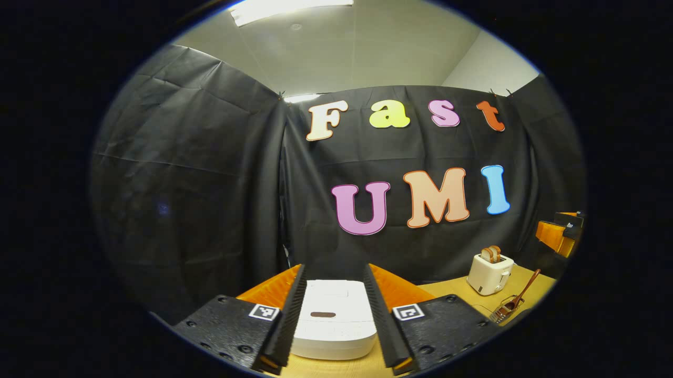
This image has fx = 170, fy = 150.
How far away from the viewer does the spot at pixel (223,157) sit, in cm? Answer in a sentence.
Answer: From the viewpoint of this photo, the spot at pixel (223,157) is 62.7 centimeters away.
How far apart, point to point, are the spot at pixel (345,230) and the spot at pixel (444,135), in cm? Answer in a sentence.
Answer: A straight line from the spot at pixel (345,230) to the spot at pixel (444,135) would be 85.1 centimeters long.
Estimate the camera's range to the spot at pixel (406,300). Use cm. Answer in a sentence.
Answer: The distance from the camera to the spot at pixel (406,300) is 7.9 centimeters.
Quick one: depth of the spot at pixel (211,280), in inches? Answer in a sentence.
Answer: The estimated depth of the spot at pixel (211,280) from the camera is 17.9 inches.
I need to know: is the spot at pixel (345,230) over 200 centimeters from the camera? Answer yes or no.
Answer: No.
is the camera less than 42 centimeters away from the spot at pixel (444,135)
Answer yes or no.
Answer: No.
